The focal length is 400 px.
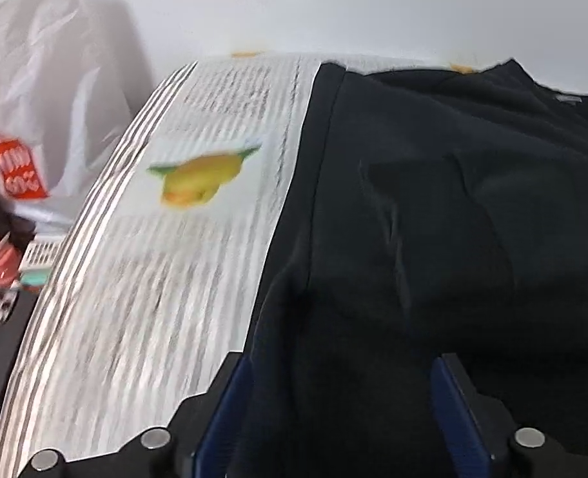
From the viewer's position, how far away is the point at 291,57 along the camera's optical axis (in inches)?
16.05

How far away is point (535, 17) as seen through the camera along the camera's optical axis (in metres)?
0.34

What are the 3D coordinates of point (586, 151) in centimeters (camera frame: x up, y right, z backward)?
(8.7, 26.9, -28.9)

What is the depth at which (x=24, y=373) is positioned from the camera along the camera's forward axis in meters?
0.18

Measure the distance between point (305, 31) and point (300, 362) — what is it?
0.37 meters

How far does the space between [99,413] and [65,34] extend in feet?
1.23

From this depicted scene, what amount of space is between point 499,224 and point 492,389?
3.73 inches

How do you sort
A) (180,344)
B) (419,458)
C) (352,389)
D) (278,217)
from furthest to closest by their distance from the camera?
1. (278,217)
2. (180,344)
3. (352,389)
4. (419,458)

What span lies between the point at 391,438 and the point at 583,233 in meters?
0.18

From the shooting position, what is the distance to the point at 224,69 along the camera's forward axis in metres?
0.39

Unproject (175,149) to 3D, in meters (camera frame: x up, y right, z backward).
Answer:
(0.070, -0.094, -0.296)

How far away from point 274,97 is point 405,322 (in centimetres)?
24.7

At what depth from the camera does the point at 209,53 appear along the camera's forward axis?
429 mm

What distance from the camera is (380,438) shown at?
147 millimetres

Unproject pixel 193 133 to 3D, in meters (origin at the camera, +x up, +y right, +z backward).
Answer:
(0.086, -0.084, -0.310)

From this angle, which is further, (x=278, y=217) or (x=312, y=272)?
(x=278, y=217)

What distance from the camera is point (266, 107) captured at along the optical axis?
1.090ft

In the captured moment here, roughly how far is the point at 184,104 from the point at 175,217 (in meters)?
0.15

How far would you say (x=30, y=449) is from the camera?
0.484ft

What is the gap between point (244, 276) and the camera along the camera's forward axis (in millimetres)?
214

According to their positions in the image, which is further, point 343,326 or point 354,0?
point 354,0

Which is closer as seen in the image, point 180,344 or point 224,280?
point 180,344

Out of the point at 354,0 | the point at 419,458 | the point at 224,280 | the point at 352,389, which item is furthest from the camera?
the point at 354,0
